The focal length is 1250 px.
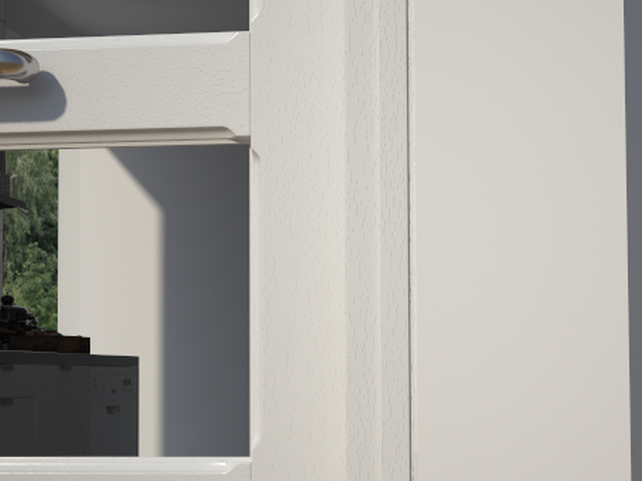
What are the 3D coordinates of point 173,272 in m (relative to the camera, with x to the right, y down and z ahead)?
(-0.77, 0.17, 6.67)

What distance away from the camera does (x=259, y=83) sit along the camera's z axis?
1.29m

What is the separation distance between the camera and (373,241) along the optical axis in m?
1.20

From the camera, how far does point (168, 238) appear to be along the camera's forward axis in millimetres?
6698

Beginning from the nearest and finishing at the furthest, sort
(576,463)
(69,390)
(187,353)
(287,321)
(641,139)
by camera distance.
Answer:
(576,463)
(287,321)
(641,139)
(69,390)
(187,353)

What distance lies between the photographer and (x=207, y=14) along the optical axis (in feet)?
21.1

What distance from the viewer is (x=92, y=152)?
6817mm

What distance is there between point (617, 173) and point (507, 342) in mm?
190

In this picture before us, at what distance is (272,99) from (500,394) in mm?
383

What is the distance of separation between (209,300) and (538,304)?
5518 mm

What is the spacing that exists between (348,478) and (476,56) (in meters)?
0.42

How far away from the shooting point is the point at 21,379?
4351mm

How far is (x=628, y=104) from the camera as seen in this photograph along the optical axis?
1.38m

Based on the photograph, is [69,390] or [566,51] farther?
[69,390]

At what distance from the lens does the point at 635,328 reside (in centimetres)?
135

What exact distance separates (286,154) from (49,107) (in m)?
0.26

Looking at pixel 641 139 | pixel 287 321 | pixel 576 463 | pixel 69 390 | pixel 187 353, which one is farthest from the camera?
pixel 187 353

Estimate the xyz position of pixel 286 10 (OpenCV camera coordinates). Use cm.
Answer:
(-3, -23, 130)

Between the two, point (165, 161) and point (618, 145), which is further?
point (165, 161)

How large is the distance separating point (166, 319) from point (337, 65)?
5466 mm

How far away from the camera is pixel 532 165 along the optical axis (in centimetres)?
118

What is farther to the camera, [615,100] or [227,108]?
[227,108]

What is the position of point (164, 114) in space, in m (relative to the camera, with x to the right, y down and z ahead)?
(-0.16, -0.13, 1.31)
